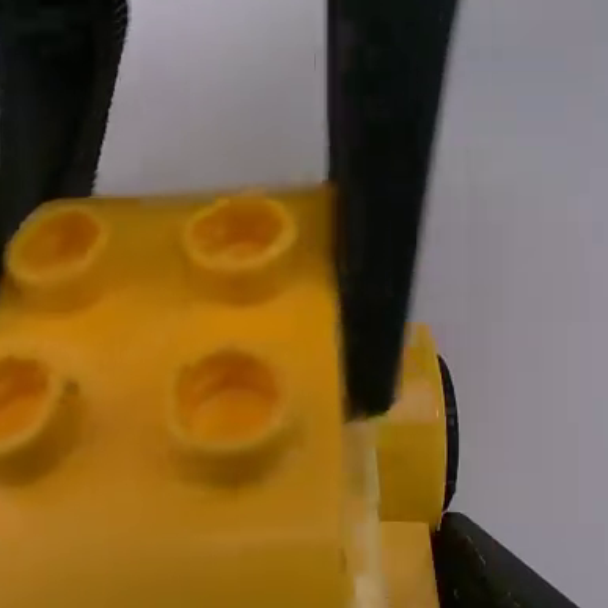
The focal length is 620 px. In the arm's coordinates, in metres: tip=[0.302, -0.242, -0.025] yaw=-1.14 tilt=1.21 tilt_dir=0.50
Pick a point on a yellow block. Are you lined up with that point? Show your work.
Yellow block: pixel (123, 530)
Where the gripper would land if it went straight down: (231, 550)
Gap right in the picture ≈ 0.002 m
Gap up in the picture ≈ -0.021 m, after correcting for the viewing angle (in raw pixels, the point is above the landing spot)
Picture right, in the arm's axes = (cos(yaw), sin(yaw)) = (cos(-1.14), sin(-1.14)) = (0.418, -0.909)
Picture up, in the arm's axes = (-sin(yaw), cos(yaw)) = (0.909, 0.418)
Move = gap right * picture right + gap up * picture up = 0.002 * (0.418, -0.909) + (-0.021) * (0.909, 0.418) = (-0.018, -0.011) m
Target = tip + move = (0.302, -0.242) + (-0.018, -0.011) = (0.284, -0.253) m
Length of the move = sqrt((-0.018)^2 + (-0.011)^2) = 0.021 m
Lined up (within 0.02 m)? 0.021 >= 0.02, so no
